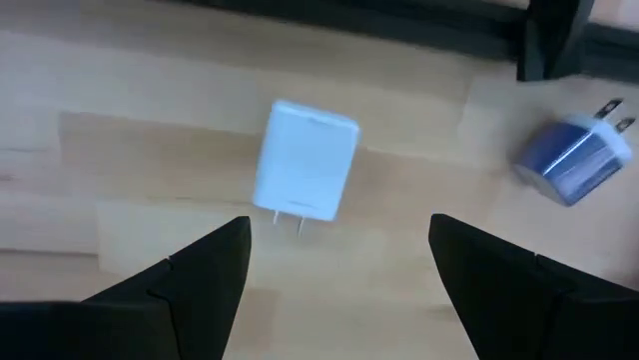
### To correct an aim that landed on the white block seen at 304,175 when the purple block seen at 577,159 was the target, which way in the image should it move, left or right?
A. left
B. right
B

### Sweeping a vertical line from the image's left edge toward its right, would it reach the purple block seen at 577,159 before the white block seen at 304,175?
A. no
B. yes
A

